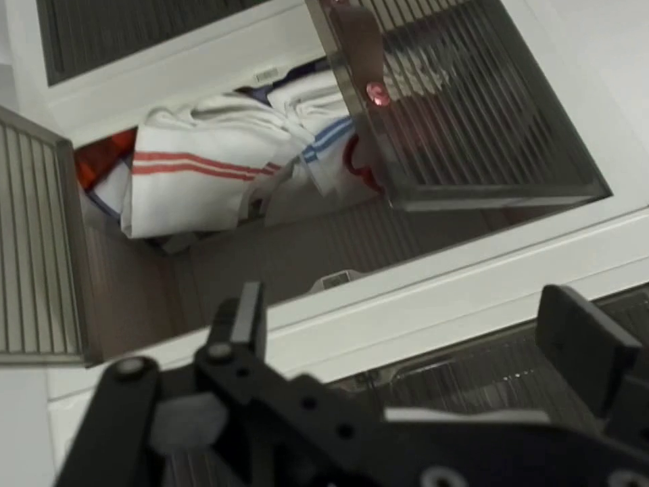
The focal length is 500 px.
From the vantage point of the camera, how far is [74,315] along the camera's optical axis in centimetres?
36.8

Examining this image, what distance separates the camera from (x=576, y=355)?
14.1 centimetres

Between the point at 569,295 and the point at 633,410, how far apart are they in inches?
2.30

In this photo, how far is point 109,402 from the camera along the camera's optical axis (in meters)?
0.097

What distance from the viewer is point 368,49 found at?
269 millimetres

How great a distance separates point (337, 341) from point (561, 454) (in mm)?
250

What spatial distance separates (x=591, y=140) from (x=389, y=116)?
17.8 cm

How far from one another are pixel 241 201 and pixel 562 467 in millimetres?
523

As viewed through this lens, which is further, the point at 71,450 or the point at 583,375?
the point at 583,375

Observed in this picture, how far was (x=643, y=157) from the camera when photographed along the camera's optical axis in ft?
1.133

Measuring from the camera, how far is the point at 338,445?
0.270 ft

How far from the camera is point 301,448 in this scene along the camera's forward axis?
0.287ft

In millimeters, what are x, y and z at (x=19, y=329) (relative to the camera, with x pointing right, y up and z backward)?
(-202, -57, -322)

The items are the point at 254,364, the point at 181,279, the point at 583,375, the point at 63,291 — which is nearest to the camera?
the point at 254,364

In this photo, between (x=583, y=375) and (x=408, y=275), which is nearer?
(x=583, y=375)

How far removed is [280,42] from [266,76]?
0.030 meters

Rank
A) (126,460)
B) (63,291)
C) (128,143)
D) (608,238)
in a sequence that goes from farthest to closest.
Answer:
(128,143) > (63,291) > (608,238) > (126,460)

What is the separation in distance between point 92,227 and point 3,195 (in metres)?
0.156

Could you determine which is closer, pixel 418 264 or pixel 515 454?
pixel 515 454

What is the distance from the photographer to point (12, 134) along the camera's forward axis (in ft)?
1.244

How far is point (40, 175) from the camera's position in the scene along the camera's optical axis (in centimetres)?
38.9

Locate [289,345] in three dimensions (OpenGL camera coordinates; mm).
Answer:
(-24, -70, -339)

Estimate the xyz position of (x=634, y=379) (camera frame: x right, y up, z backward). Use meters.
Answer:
(0.062, -0.027, -0.102)
